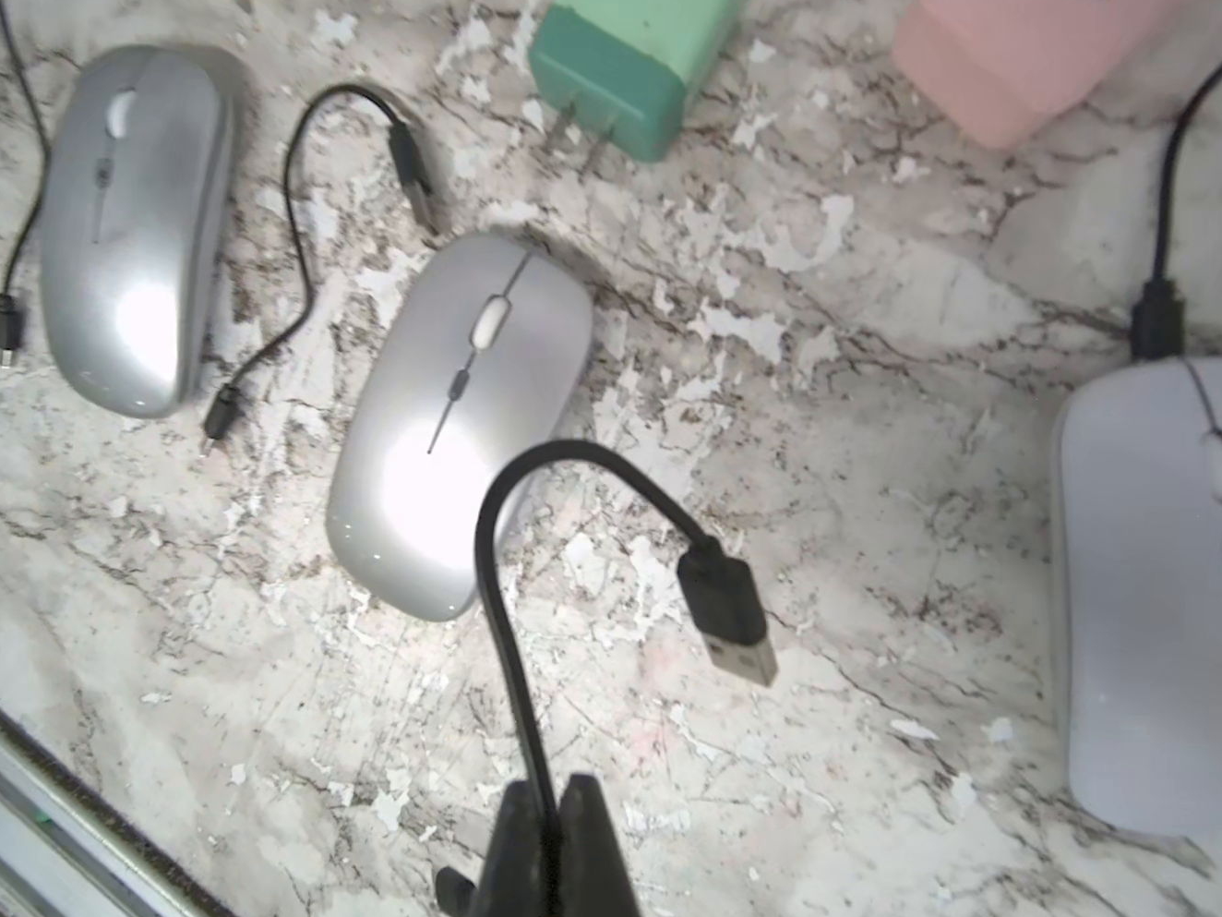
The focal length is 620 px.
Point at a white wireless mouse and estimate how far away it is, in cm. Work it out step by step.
Pixel: (1209, 524)
Edge pixels: (1210, 358), (1215, 830)
Span in the image = √((1215 - 1210)² + (830 - 358)²) = 472 px
Actual span ≈ 10.5 cm
Distance = focal length · actual span / span in the image = 620 · 10.5 / 472 = 13.8 cm
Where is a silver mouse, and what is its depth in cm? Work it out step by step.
Pixel: (484, 355)
Edge pixels: (371, 590), (534, 253)
Span in the image = √((534 - 371)² + (590 - 253)²) = 374 px
Actual span ≈ 10.6 cm
Distance = focal length · actual span / span in the image = 620 · 10.6 / 374 = 17.6 cm
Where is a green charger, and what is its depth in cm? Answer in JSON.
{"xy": [637, 24], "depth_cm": 15.5}
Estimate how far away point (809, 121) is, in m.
0.171
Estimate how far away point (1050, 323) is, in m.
0.161
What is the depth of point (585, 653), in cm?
19.5
